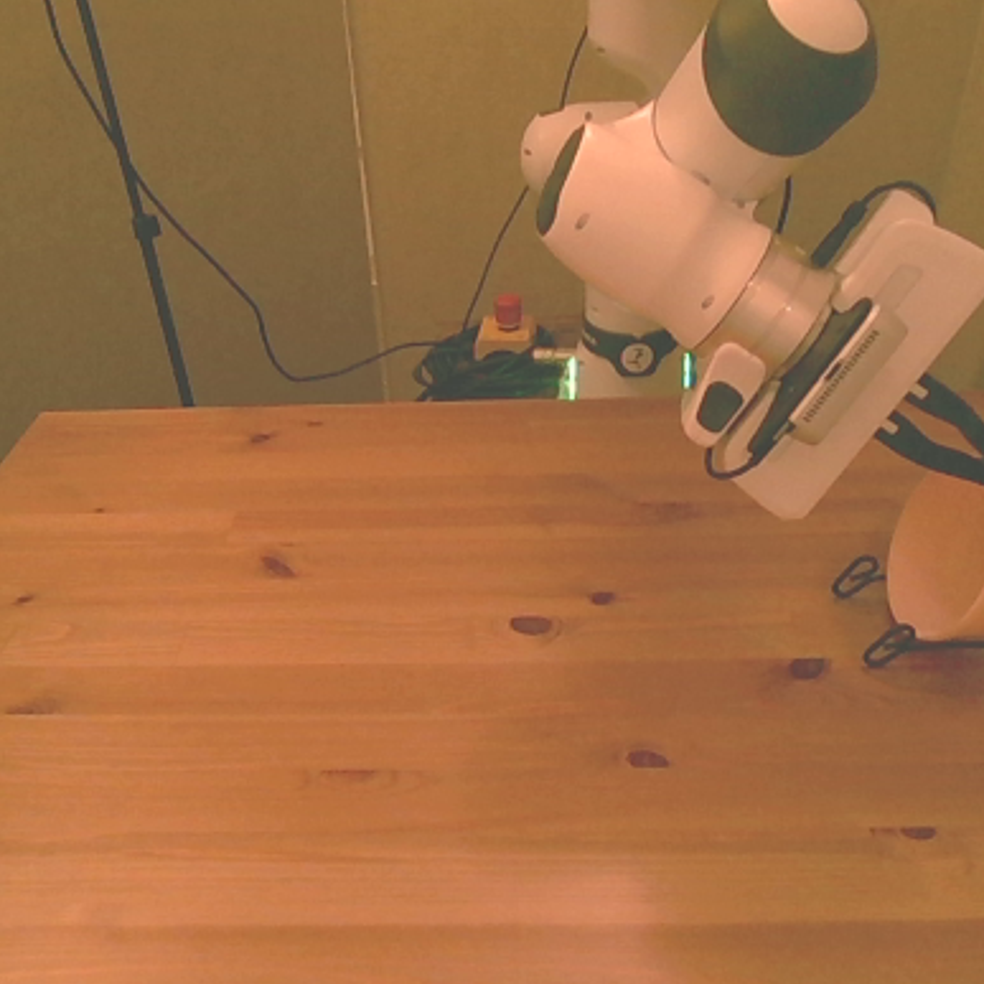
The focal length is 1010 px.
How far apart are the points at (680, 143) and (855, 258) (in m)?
0.124
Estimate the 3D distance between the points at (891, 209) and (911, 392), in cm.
11.1
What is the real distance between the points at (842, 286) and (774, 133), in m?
0.101
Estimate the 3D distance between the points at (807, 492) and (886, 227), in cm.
16.6
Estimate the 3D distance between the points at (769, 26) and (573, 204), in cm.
13.7
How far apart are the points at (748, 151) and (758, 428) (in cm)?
16.5
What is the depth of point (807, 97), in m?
0.538
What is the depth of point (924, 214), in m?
0.590
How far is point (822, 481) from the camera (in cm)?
63.6
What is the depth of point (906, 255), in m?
0.586
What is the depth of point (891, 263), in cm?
58.8
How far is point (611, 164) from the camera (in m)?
0.580
